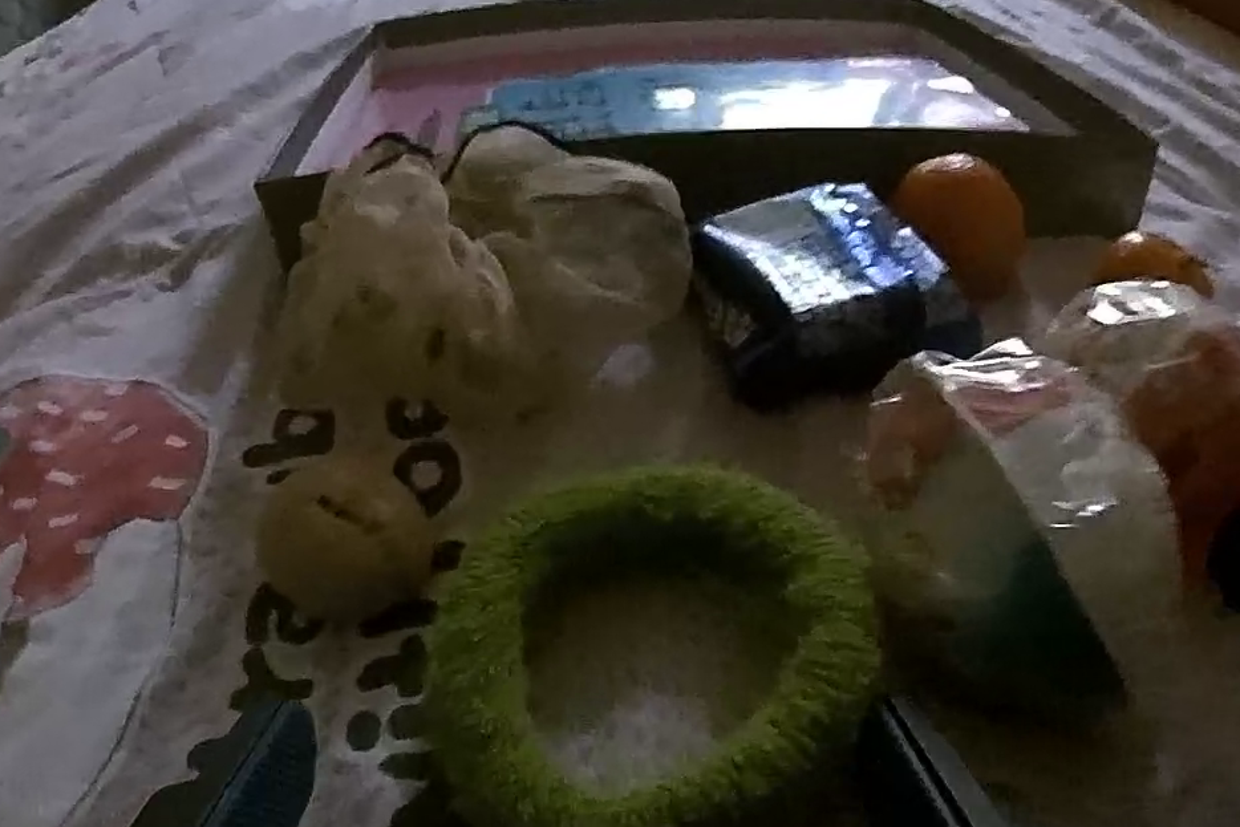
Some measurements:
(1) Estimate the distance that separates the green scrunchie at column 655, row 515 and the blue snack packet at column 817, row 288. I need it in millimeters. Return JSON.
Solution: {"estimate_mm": 68}
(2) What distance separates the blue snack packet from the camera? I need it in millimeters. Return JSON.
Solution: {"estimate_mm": 170}
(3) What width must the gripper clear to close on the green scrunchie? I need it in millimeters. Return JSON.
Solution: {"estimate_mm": 68}
